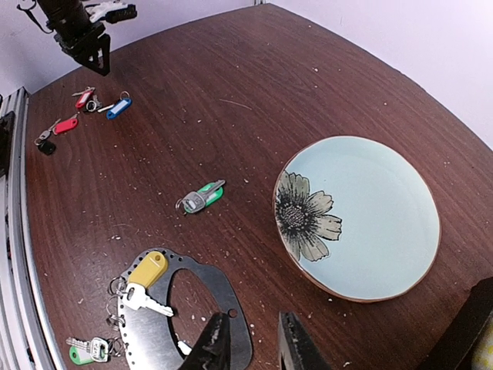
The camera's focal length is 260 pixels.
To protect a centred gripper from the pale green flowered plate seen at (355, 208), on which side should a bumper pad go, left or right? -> Right
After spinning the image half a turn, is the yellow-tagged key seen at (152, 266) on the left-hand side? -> No
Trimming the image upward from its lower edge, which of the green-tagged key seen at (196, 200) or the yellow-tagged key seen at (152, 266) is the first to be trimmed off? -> The yellow-tagged key
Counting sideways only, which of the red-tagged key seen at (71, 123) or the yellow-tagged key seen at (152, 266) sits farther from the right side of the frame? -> The red-tagged key
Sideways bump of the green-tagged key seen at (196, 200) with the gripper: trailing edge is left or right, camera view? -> Right
